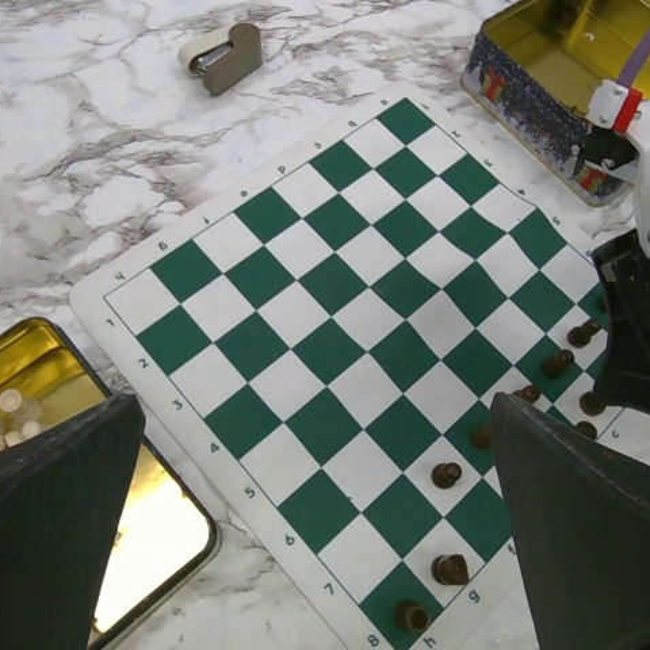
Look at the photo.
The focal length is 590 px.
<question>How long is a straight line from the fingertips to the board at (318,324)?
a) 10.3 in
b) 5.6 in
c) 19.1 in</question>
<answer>a) 10.3 in</answer>
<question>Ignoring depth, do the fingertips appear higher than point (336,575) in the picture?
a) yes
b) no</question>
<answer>a) yes</answer>
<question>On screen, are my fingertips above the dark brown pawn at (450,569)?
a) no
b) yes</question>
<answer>b) yes</answer>
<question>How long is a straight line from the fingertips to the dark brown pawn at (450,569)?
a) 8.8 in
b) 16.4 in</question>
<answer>a) 8.8 in</answer>
